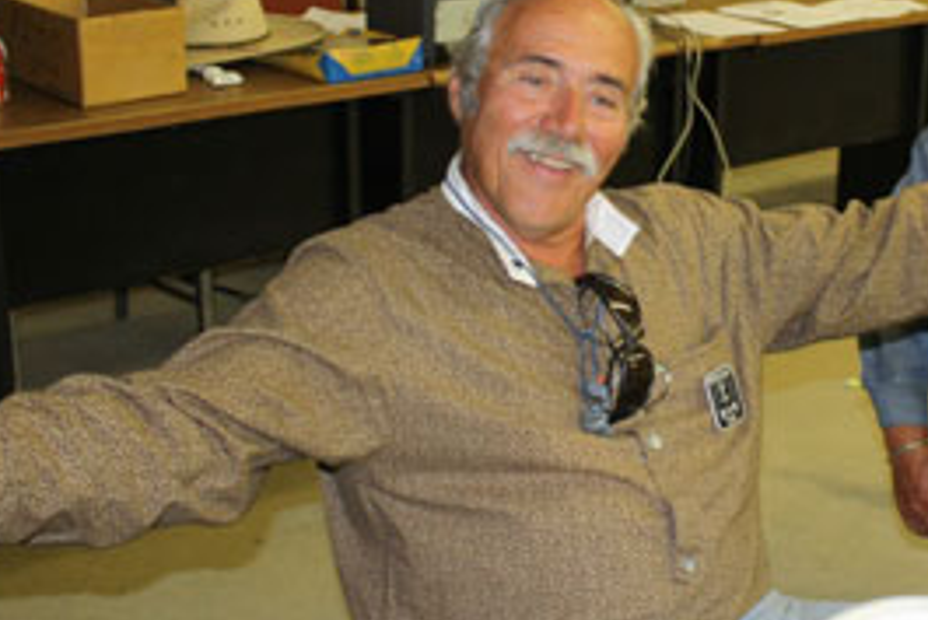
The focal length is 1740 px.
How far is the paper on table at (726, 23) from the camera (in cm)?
478.5
